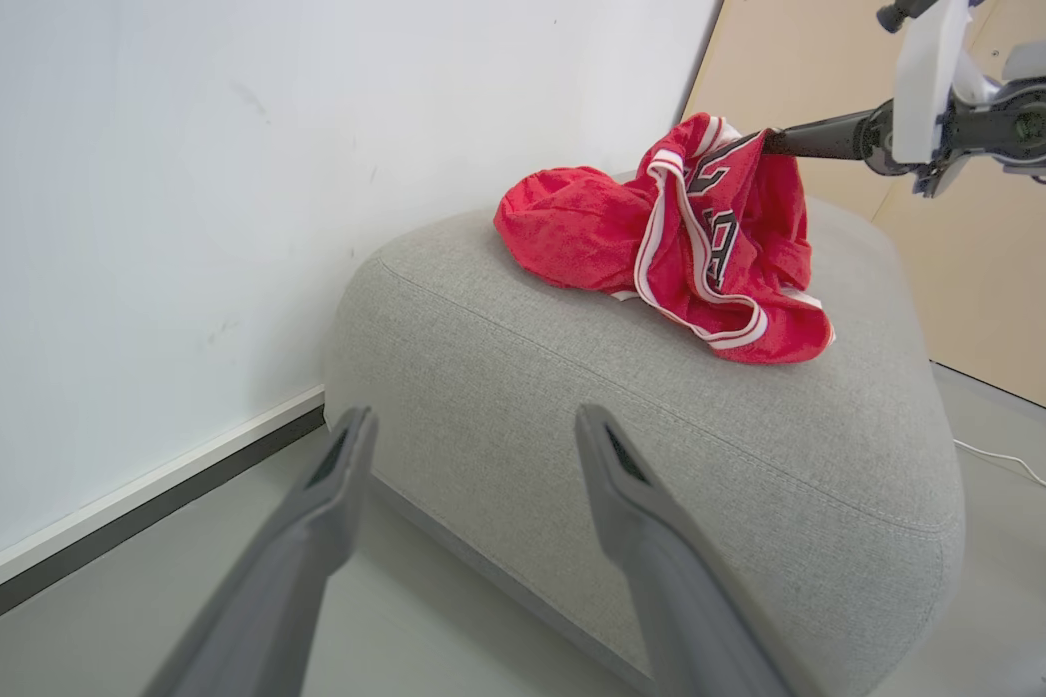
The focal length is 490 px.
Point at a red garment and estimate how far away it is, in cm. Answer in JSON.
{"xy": [683, 238], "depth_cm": 37.8}
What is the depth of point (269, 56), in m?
0.426
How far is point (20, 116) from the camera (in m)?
0.305
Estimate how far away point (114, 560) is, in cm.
49.7
